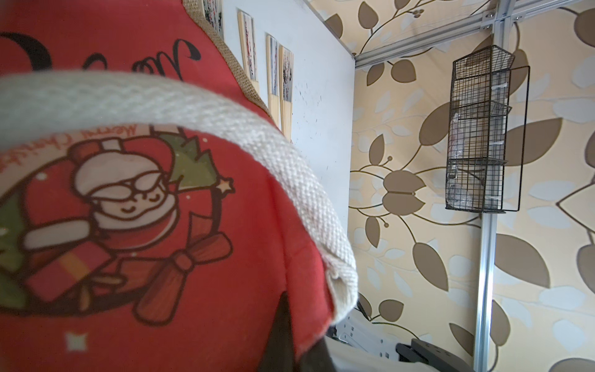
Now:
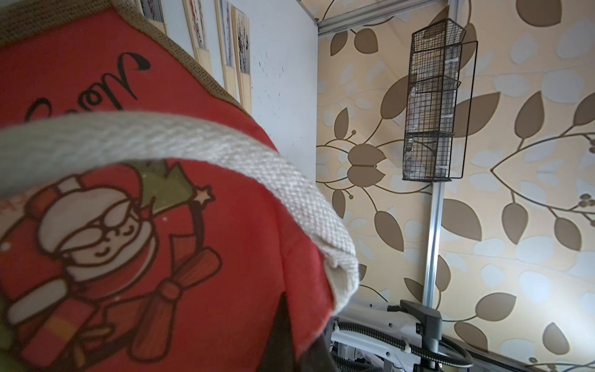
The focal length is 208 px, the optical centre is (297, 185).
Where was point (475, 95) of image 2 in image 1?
[530, 121]
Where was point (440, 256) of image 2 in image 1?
[494, 301]
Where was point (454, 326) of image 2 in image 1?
out of view
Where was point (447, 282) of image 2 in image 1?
[505, 335]
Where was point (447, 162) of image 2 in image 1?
[499, 192]
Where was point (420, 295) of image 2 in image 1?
[471, 347]
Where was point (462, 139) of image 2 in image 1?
[516, 167]
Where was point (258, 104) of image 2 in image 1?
[297, 129]
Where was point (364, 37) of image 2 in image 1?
[402, 68]
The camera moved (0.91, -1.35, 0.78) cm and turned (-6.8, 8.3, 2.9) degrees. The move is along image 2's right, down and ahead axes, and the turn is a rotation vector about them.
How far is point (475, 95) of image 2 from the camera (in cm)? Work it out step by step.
In image 1: (530, 121)
Lens distortion: small
Without the rotation = (530, 121) rotated by (6.8, -8.3, -2.9) degrees = (476, 93)
Shift in y = 93 - 95 = -2 px, too small to triangulate
Estimated depth: about 58.0 cm
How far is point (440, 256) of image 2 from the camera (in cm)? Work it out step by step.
In image 1: (494, 301)
Lens distortion: small, but non-square pixels can throw off triangulation
Estimated depth: about 66.7 cm
